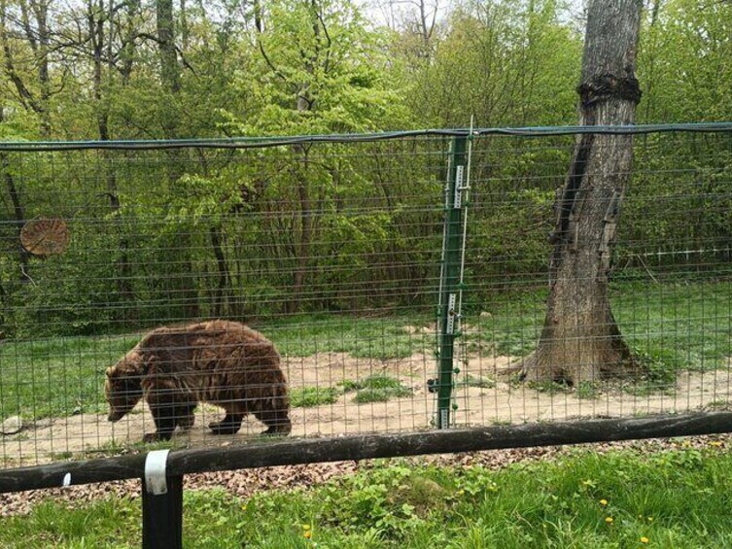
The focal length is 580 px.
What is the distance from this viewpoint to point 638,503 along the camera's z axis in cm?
337

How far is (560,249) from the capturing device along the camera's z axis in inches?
245

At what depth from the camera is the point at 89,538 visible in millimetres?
3248

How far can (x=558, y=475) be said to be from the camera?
370 cm

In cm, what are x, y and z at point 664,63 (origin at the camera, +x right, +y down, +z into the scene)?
(843, -596, 1663)

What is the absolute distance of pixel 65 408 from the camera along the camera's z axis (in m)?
5.88

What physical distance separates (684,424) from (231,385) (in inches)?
137

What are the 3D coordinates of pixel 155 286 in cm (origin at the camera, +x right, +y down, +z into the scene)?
(-207, 11, 563)

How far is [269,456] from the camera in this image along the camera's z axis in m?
2.72

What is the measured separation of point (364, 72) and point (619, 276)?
8991 millimetres

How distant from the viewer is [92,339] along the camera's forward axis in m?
6.23

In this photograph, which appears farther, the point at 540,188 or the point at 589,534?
the point at 540,188

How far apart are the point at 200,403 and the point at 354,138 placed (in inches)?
129

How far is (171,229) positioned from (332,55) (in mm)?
7822

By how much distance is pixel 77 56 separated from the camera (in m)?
17.4

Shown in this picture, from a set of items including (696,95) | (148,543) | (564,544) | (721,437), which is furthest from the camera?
(696,95)

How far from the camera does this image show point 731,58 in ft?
52.2

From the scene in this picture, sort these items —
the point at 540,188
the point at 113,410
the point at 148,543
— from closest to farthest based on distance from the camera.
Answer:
the point at 148,543
the point at 113,410
the point at 540,188

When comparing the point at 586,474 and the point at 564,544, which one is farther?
the point at 586,474

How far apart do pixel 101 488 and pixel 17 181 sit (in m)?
4.27

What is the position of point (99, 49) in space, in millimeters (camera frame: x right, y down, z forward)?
(-7842, -6638, 16849)

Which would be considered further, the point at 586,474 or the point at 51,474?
the point at 586,474

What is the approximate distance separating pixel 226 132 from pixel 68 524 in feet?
38.8
